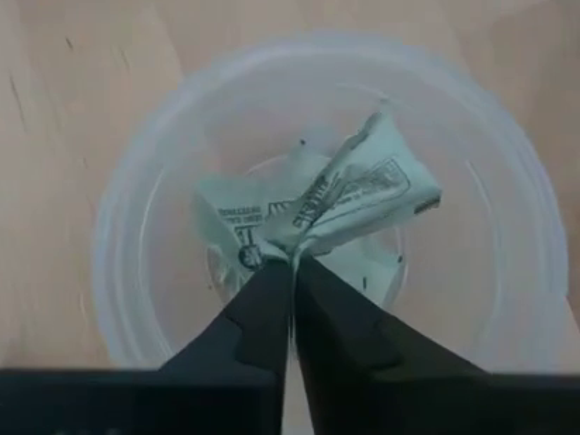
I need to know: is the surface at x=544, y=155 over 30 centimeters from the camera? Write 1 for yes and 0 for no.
0
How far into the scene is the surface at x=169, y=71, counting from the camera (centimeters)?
It's roughly 15.8 centimeters from the lens.
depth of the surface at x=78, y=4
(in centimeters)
It's roughly 15.6 centimeters from the lens.
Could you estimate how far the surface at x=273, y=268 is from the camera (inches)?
It's 3.8 inches away.
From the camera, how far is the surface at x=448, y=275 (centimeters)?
Looks like 16.5 centimeters.
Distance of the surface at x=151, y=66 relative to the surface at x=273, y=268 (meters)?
roughly 0.100 meters
